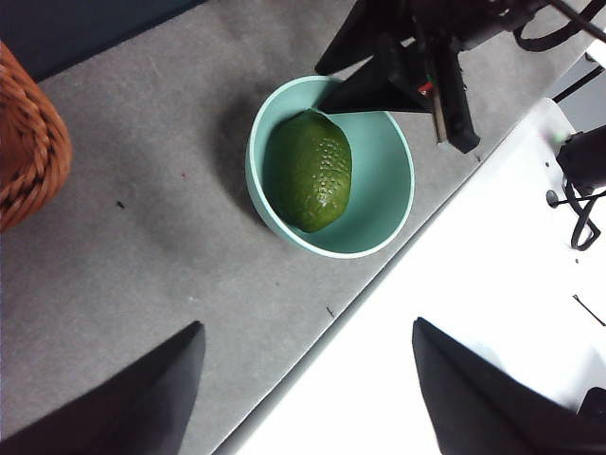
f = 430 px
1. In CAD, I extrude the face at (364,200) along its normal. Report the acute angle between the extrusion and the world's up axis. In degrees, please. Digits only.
64
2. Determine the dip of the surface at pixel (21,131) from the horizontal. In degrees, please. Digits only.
61
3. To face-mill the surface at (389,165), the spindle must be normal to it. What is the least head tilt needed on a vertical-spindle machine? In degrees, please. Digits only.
70
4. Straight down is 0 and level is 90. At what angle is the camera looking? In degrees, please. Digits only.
28
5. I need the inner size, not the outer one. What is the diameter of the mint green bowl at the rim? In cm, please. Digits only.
11.3
